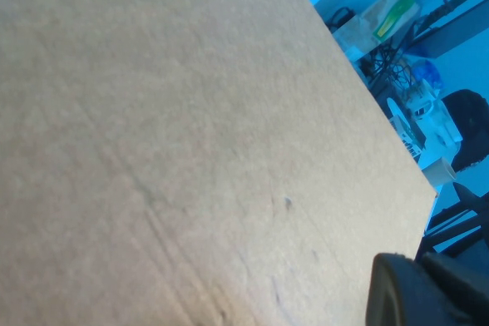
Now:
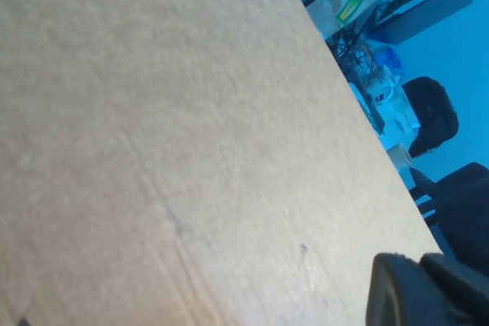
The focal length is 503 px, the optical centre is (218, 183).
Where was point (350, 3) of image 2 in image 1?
[387, 20]
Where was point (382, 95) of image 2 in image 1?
[422, 109]
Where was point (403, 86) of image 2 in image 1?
[443, 99]
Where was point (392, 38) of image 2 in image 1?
[431, 52]
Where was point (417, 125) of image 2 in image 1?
[460, 138]
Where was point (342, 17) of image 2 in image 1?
[379, 34]
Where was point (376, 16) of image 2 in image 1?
[413, 30]
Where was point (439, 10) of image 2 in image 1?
[478, 22]
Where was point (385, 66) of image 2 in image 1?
[424, 80]
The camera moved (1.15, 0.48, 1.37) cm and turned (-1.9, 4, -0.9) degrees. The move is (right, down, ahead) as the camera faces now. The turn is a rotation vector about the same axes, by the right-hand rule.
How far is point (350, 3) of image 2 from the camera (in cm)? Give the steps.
Same point in image 1: (387, 20)
Lens distortion: small
With the camera's turn undone = (387, 20) rotated by (1.9, -4, 0.9) degrees = (353, 7)
Parallax in y = 7 - 3 = 4 px, too small to triangulate
Estimated depth ≈ 136.2 cm
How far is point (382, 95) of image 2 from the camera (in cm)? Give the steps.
Same point in image 1: (422, 109)
Lens distortion: small
With the camera's turn undone = (422, 109) rotated by (1.9, -4, 0.9) degrees = (384, 97)
Parallax in x = 384 - 382 = 2 px, too small to triangulate
Estimated depth ≈ 203.8 cm
